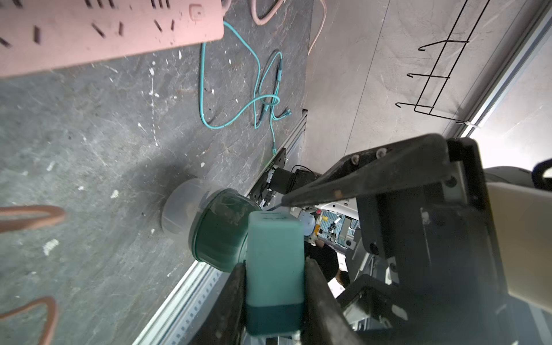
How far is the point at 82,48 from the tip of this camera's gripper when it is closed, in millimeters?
164

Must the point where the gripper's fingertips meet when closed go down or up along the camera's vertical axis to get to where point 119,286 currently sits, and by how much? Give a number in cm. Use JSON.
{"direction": "down", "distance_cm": 7.5}

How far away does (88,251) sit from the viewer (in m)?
0.175

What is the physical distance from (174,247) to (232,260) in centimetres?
12.3

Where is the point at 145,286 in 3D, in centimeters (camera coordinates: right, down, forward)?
(-16.7, 14.7, 24.9)

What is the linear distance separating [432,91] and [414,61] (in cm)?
9.8

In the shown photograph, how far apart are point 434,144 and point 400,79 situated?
59.5cm

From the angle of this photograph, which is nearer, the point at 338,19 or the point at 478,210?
the point at 478,210

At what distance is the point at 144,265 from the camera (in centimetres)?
23.7

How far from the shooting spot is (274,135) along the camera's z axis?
50.7cm

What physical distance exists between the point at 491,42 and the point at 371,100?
0.270m

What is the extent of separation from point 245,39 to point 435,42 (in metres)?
0.496

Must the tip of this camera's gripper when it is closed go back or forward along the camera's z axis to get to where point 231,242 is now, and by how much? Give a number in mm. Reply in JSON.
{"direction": "forward", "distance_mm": 109}

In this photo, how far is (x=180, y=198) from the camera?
0.233 meters

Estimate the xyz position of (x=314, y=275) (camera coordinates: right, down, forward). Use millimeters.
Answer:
(17, 45, 84)

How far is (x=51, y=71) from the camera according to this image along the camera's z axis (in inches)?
4.89

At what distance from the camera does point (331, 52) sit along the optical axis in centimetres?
59.7

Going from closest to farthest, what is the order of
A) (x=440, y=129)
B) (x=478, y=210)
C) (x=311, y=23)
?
(x=478, y=210)
(x=311, y=23)
(x=440, y=129)

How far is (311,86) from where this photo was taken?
684mm

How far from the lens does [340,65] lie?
607mm

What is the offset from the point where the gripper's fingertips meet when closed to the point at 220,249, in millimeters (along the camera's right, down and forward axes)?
(-58, 34, 110)

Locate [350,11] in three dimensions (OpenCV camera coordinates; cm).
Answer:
(20.5, -38.9, 52.3)

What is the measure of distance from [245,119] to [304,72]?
0.325 metres

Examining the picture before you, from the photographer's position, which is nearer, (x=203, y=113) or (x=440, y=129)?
(x=203, y=113)

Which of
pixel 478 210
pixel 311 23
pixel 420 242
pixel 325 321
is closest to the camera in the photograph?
pixel 325 321

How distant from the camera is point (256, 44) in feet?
1.043
